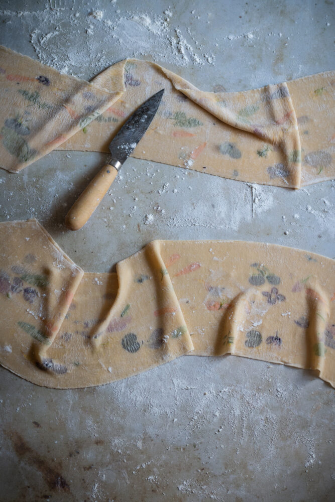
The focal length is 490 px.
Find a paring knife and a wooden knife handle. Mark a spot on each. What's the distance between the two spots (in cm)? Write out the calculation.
Paring knife: at (115, 162), depth: about 59.5 cm
Wooden knife handle: at (90, 198), depth: about 58.0 cm
Difference in the image plane: about 5.3 cm
Depth difference = 59.5 - 58.0 = 1.5 cm
Total distance = sqrt(difference in the image plane^2 + depth difference^2) = sqrt(5.3^2 + 1.5^2) = 5.5 cm
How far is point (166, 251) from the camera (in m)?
0.612
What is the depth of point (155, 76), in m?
0.624
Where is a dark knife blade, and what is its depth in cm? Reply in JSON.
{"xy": [134, 129], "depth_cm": 60.6}
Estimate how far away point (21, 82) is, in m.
0.616
